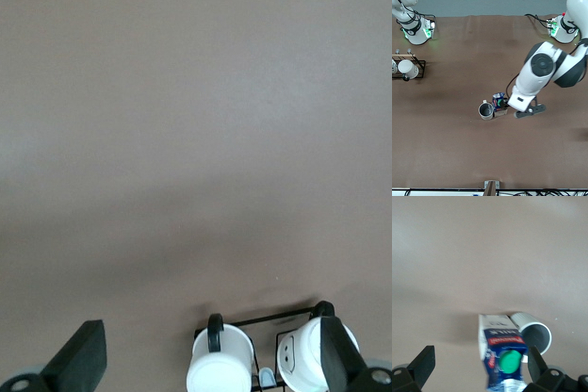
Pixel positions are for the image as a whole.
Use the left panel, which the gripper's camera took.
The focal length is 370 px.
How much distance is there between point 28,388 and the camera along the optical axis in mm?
109

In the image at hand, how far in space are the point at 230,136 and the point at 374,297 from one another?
366mm

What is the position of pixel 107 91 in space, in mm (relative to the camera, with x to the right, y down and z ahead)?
(-135, -162, 581)

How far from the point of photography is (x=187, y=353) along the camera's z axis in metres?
0.649

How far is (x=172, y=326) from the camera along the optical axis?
64.3cm

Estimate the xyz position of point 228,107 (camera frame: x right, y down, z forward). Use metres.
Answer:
(0.051, -0.137, 0.563)

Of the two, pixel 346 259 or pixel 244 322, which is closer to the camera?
pixel 346 259

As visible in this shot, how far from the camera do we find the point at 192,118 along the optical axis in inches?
22.55

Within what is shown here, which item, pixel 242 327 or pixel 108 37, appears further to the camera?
pixel 242 327

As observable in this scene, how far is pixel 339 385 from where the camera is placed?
4.62 inches

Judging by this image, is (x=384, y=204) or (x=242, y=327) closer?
(x=384, y=204)

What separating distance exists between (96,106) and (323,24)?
0.369 metres

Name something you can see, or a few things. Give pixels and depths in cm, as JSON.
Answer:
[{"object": "mug rack", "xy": [267, 378], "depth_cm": 48.8}]

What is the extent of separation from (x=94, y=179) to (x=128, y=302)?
0.711 ft

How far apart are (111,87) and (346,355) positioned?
0.545 metres

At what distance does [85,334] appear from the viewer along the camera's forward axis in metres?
0.140

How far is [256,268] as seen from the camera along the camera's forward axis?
0.606 m

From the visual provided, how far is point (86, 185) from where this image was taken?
2.012 ft
